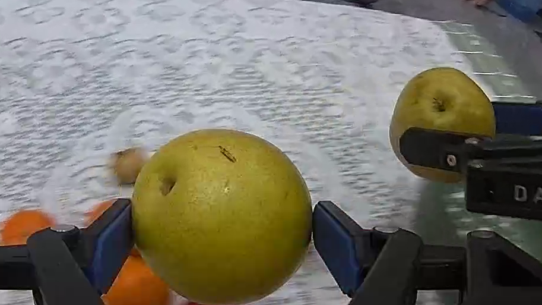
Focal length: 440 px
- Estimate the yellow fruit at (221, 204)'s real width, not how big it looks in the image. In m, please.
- 0.055 meters
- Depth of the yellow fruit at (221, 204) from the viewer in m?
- 0.122 meters
